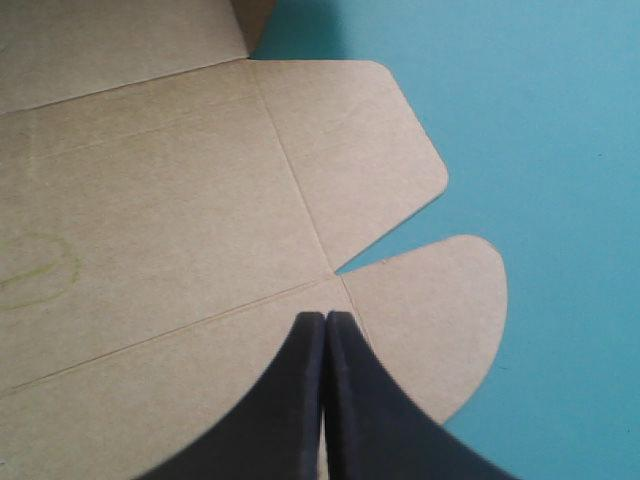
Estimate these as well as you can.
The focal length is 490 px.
Compute the depth of the point at column 81, row 181 in camera coordinates. Round it. Reply in plain English. Looks like 31 centimeters.
Is the camera closer to the point at column 229, row 19 than to the point at column 37, row 272? no
Measure the point at column 229, row 19 to the point at column 81, row 181, straight line. Round it. Reply in plain English. They're about 16 centimeters apart.
Which is the far one, the point at column 526, row 200 or the point at column 310, row 51? Reply in plain English. Farther: the point at column 310, row 51
Taking 9.6 centimeters as the threshold, is the point at column 54, row 451 beyond it from the camera? yes
The point at column 234, row 110 is how far from the camera? Round it. Reply in plain English. Approximately 34 centimeters.
The point at column 37, row 272 to the point at column 310, row 51, how far? Round it. Reply in plain English. Close to 23 centimeters.
